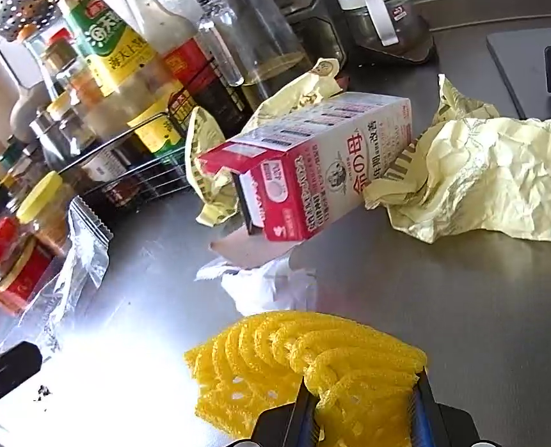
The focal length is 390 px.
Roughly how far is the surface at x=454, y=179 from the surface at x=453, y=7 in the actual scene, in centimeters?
It comes to 38.9cm.
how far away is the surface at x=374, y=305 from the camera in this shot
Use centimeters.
I'd estimate 21.1cm.
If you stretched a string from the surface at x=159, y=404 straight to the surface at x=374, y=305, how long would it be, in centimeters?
It's about 15.8cm.
